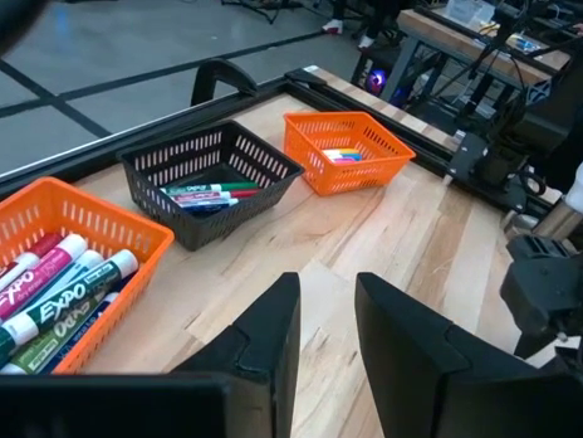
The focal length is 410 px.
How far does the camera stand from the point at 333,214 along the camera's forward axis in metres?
0.48

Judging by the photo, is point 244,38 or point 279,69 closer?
point 279,69

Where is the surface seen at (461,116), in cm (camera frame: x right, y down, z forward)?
(114.4, -68.8, 272.1)

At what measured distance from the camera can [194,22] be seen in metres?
3.44

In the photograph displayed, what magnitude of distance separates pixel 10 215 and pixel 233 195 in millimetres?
202

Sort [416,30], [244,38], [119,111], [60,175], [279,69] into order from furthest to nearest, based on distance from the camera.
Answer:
[244,38] > [279,69] > [119,111] > [416,30] > [60,175]

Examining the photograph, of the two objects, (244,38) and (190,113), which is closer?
(190,113)

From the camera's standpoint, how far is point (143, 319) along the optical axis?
1.012ft

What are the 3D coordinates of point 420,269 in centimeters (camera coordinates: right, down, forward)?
(14.3, 5.7, 45.2)

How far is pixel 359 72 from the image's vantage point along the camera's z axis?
2.53 meters

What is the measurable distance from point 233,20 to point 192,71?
52.61 inches

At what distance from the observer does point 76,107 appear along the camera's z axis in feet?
6.56

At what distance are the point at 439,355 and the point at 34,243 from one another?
332 mm

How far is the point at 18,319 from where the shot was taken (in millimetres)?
243

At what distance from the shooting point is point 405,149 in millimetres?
543

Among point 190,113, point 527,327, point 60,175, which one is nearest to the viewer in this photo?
point 527,327

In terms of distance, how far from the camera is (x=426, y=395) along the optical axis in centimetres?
6.4

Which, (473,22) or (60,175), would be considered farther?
(473,22)

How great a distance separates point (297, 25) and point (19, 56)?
2766mm

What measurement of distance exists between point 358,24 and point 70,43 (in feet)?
9.62

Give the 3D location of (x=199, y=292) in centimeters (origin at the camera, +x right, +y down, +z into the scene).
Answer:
(-7.8, 6.2, 34.2)

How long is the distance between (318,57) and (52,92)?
7.622 ft

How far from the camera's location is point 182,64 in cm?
273.1
